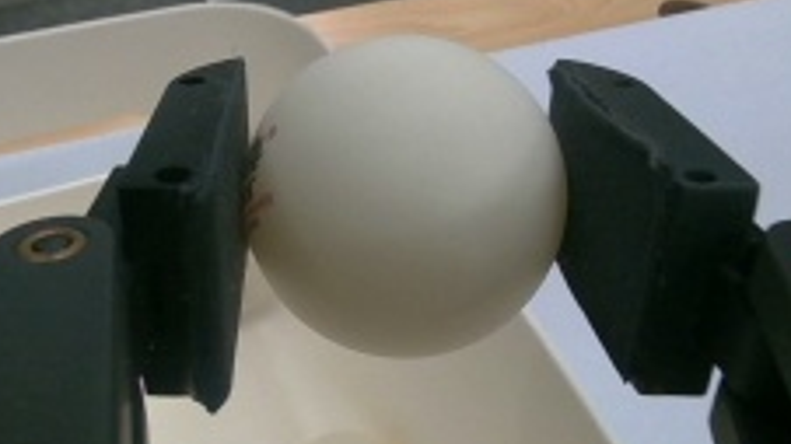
**Question:** Could you estimate how far the white ping-pong ball seen at 407,176 is from the camera? Reply in plain English.
**Answer:** Roughly 3.9 inches.

**Question:** Can I get the width of the white ping-pong ball seen at 407,176? Reply in plain English.
**Answer:** About 1.7 inches, judging by the image.

